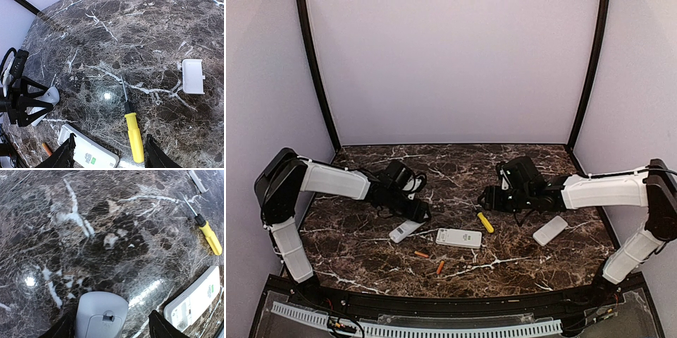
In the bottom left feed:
Q: L/R offset to the latched battery cover at pixel (x=101, y=320) from the tips?
A: Left by 0.8 centimetres.
Q: How far must I push the gripper forward so the fingertips line up with the white remote at pixel (x=194, y=303)?
A: About 2.5 centimetres.
Q: Please say whether the white remote at pixel (x=194, y=303) lies to the right of the robot's hand. True or false?
A: True.
Q: Where along the depth axis is the latched battery cover at pixel (x=101, y=320), counting from the camera?
A: About 8.3 centimetres.
